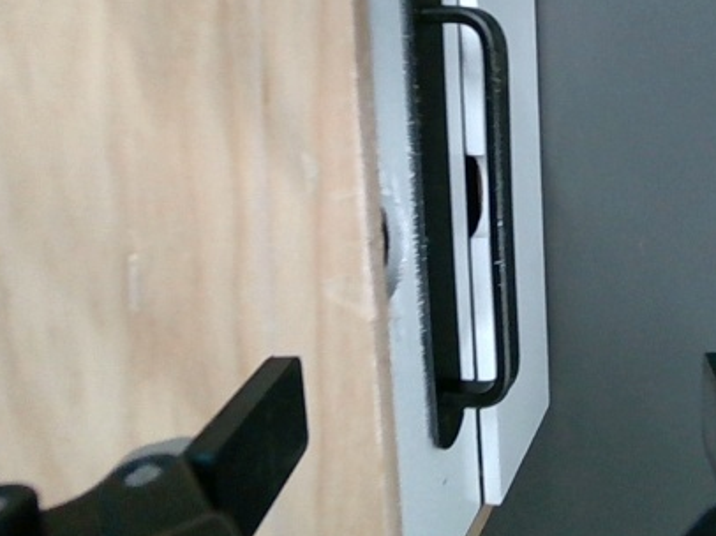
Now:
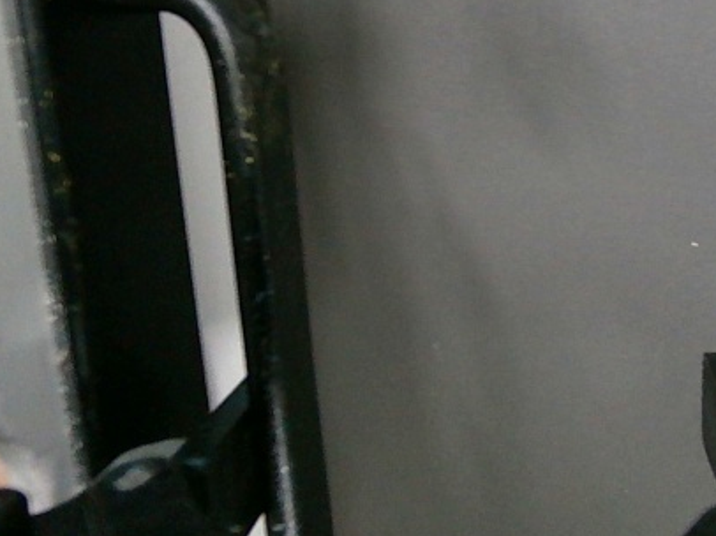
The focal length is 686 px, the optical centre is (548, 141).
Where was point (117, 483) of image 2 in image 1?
on the gripper
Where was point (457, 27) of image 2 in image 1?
[674, 29]
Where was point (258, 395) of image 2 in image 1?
on the gripper
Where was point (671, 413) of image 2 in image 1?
out of view
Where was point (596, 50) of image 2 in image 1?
out of view
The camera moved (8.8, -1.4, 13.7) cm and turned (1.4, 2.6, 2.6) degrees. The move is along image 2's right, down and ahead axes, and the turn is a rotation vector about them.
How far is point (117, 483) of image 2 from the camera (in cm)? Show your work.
Match in image 1: it moves with the camera, so can't triangulate
Estimated depth ≈ 10.2 cm
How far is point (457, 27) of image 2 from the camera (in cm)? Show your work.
Match in image 1: (674, 29)
Lens distortion: small
Corrected for the turn = (674, 29) rotated by (-1.4, -2.6, -2.6) degrees = (637, 42)
Shift in x = 637 - 457 = 180 px
Pixels from centre = 637 - 548 = 89 px
Depth = (focal length × move right - pixels from centre × move ahead) / shift = (686 × 8.8 - 89 × 13.7) / 180 = (6036.8 - 1219.3) / 180 = 4817.5 / 180 = 26.8 cm
